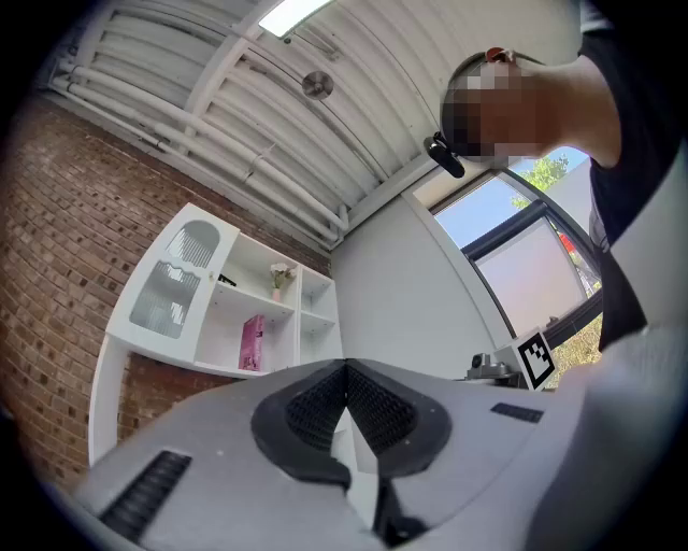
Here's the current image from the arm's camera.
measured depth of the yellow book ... yellow book not visible
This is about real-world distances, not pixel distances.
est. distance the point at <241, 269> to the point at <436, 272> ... 52in
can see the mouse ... no
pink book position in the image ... <253, 342>
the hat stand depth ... not in view
